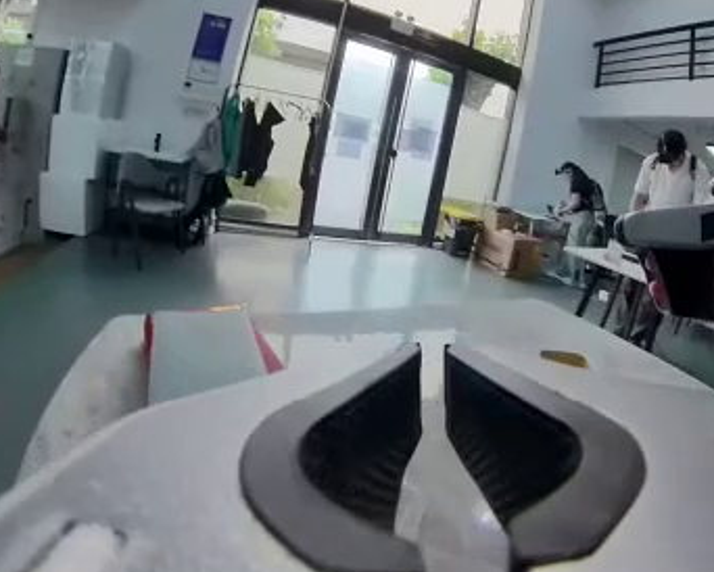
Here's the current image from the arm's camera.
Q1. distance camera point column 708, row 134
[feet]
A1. Roughly 7.8 ft from the viewpoint.

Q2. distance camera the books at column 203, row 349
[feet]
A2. Roughly 1.5 ft from the viewpoint.

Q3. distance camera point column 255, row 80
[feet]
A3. Roughly 9.2 ft from the viewpoint.

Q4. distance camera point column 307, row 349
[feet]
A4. Roughly 2.0 ft from the viewpoint.

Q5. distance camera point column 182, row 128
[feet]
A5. Roughly 8.6 ft from the viewpoint.

